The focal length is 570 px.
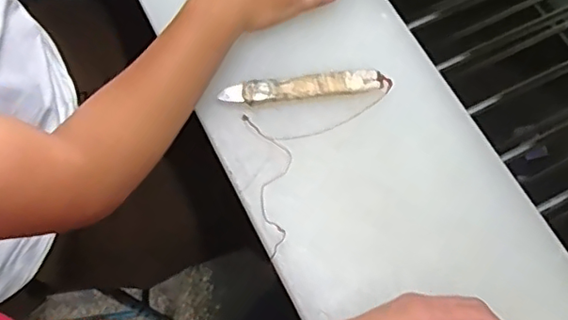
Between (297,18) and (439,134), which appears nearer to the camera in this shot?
(439,134)

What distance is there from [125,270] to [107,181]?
0.278 meters

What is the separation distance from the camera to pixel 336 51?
612 mm

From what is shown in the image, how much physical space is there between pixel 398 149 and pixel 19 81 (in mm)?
386

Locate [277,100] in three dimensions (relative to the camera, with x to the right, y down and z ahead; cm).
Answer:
(-0.6, -5.9, 56.6)

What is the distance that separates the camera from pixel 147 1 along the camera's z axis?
65.7 cm

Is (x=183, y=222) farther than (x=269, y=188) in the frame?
Yes

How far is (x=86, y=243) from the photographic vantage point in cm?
66.4

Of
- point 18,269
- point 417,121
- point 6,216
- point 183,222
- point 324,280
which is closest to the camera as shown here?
point 6,216

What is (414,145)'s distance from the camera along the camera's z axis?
0.544 metres

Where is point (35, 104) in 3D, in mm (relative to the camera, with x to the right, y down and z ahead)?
(-258, -58, 590)

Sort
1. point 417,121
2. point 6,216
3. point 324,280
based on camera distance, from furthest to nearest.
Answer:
point 417,121 → point 324,280 → point 6,216

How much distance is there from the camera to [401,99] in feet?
1.871

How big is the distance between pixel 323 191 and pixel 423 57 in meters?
0.193

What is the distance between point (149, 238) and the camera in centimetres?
71.2

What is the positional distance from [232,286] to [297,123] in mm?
765

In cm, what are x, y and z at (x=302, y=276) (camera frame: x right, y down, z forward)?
(1.6, 10.3, 50.7)

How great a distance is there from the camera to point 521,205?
1.725 feet

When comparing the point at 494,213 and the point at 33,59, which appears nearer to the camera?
the point at 494,213

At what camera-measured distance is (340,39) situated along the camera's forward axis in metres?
0.616

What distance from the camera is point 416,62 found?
1.970ft

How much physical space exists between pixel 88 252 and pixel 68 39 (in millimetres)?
355

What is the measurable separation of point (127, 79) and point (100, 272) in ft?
0.962
